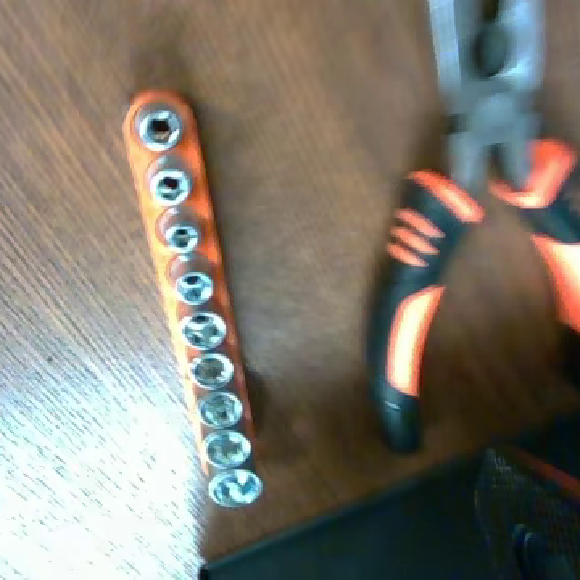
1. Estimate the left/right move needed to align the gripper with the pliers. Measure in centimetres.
Best guess: 6 centimeters to the right.
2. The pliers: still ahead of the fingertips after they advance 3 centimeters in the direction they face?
Yes
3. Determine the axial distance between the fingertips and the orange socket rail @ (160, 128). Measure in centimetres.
About 5 centimeters, forward only.
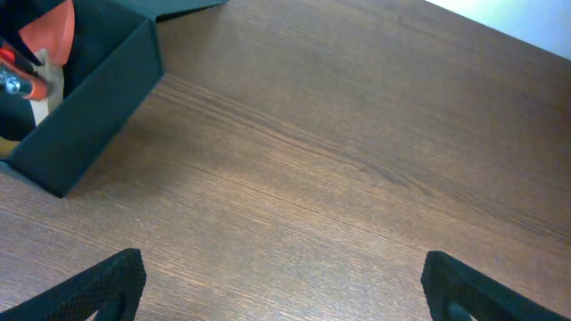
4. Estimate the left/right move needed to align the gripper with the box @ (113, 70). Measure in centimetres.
Best guess: 16 centimeters to the left.
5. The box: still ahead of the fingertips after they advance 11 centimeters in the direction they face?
Yes
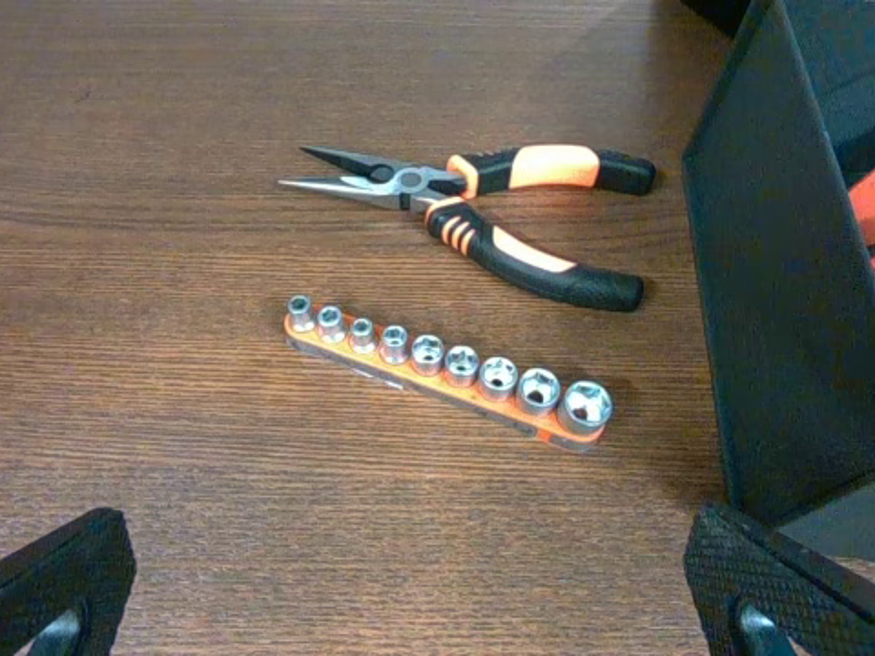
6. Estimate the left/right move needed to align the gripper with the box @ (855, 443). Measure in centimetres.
Best guess: 10 centimeters to the right.
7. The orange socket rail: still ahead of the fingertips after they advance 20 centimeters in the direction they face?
No
